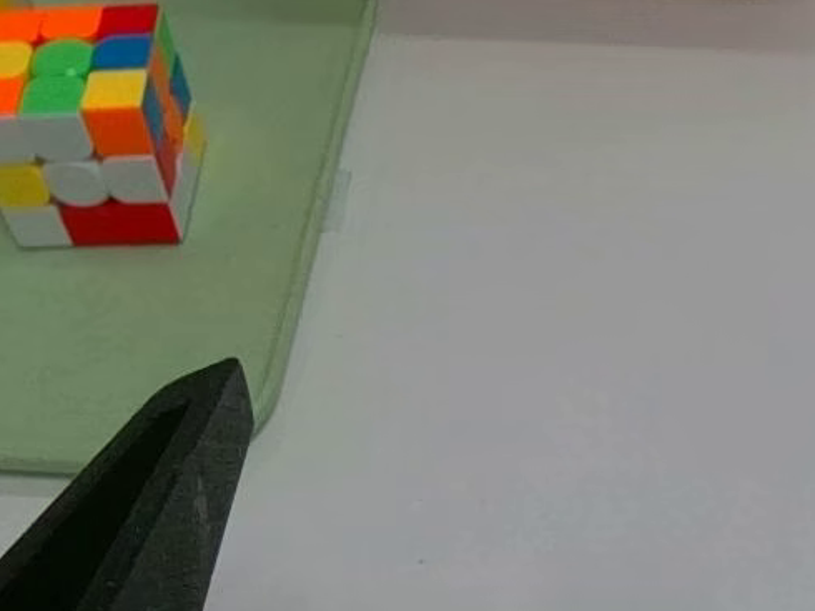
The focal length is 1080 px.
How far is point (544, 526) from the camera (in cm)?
30.9
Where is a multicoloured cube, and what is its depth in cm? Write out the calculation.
Position in the image: (79, 119)
Endpoints: (76, 5), (83, 245)
Apparent size = √((83 - 76)² + (245 - 5)²) = 240 px
Real size ≈ 7.6 cm
Depth = focal length × real size / apparent size = 1080 × 7.6 / 240 = 34.2 cm
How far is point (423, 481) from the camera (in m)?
0.317
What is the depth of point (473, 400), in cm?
33.5
